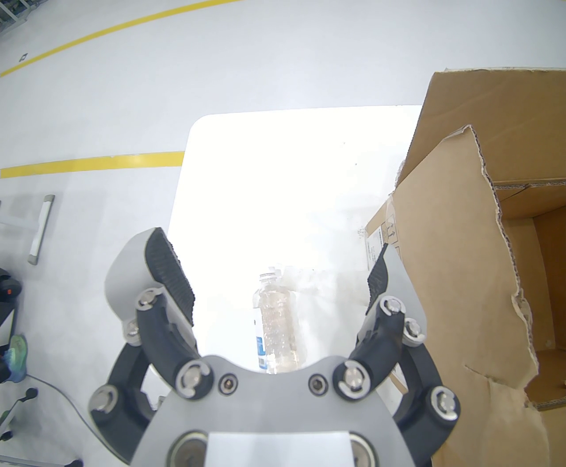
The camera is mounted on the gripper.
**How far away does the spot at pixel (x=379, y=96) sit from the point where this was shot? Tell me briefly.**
The range from the camera to the spot at pixel (x=379, y=96) is 1.1 m.

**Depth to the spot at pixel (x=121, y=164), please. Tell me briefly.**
The range from the camera to the spot at pixel (x=121, y=164) is 1.3 m.

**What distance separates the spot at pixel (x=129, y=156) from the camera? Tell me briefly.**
The spot at pixel (x=129, y=156) is at a depth of 1.3 m.

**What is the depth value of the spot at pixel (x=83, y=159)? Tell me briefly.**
Relative to the camera, the spot at pixel (x=83, y=159) sits at a depth of 1.4 m.

